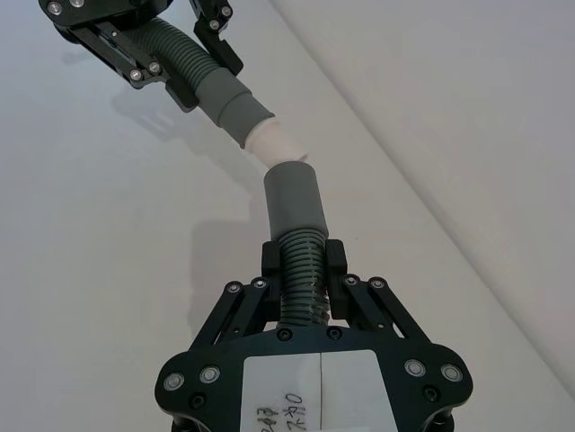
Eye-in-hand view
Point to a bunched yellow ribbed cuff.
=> Not in view.
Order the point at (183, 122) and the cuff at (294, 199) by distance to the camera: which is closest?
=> The cuff at (294, 199).
